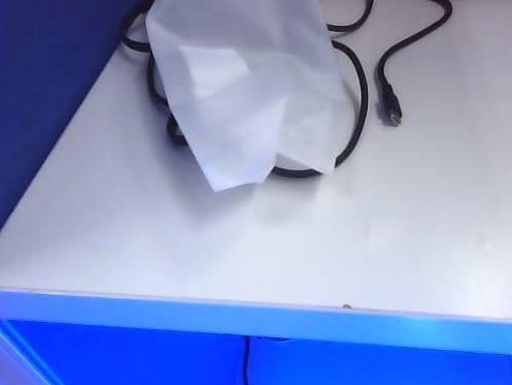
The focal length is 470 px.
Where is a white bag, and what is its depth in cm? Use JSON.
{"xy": [243, 88], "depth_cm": 23.7}
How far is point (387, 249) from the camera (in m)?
0.212
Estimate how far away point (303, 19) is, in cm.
27.8
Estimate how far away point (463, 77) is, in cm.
29.8
